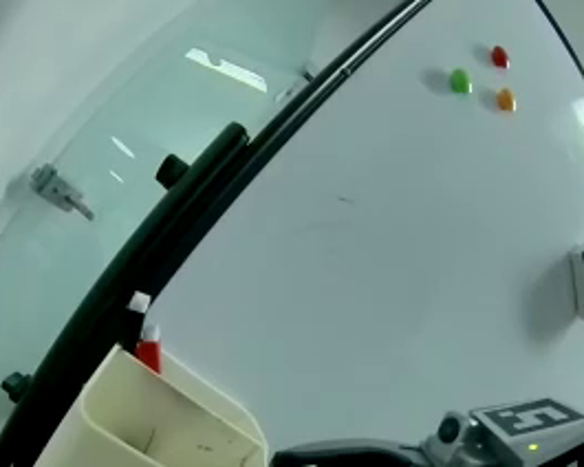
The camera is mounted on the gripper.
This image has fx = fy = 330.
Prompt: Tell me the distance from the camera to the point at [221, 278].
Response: 9.8 inches

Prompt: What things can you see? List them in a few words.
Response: Whiteboard, colored magnets, cream container, markers, glass panel, part of a gripper

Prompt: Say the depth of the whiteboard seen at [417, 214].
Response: 12.3 inches

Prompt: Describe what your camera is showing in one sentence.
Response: A tilted view of a whiteboard with three small colorful magnet-like pieces on it, a cream open container at the bottom left, a glass panel behind, and part of a gripper with a black-and-white square marker at the bottom right.

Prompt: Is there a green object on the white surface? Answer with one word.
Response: Yes

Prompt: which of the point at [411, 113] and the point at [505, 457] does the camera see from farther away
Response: The point at [411, 113]

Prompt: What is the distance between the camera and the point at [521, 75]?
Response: 15.6 inches

